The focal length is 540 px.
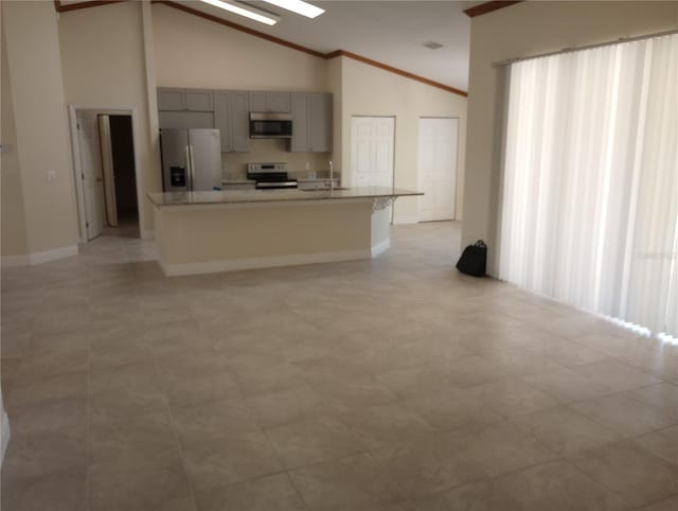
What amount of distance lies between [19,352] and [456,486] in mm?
3191

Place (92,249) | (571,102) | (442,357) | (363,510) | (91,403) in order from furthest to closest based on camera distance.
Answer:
1. (92,249)
2. (571,102)
3. (442,357)
4. (91,403)
5. (363,510)

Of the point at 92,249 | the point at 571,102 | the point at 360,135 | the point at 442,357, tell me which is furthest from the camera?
the point at 360,135

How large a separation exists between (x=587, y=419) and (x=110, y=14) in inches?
309

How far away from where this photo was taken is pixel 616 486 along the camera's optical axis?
2375 millimetres

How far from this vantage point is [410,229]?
30.2 feet

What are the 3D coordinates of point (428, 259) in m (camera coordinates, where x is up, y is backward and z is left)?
(-0.05, -6.90, -1.15)

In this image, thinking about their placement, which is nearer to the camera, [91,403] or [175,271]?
[91,403]

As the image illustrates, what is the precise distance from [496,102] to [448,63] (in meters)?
2.89

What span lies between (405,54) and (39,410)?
6.95 meters

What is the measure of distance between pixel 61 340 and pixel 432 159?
7.24 metres

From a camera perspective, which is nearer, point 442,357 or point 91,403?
point 91,403

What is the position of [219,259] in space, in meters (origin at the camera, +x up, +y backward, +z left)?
(-0.04, -6.14, 1.36)

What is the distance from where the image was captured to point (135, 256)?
23.3 feet

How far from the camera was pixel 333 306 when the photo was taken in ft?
16.1

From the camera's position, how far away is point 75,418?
295 cm

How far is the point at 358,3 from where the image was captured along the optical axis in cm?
627

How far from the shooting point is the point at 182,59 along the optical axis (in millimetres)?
8406

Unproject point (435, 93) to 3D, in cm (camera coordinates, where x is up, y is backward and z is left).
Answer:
(284, -947, -170)

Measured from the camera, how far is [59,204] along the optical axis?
689cm

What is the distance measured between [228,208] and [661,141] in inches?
164

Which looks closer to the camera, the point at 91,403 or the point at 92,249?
the point at 91,403

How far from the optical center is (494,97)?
18.4 ft
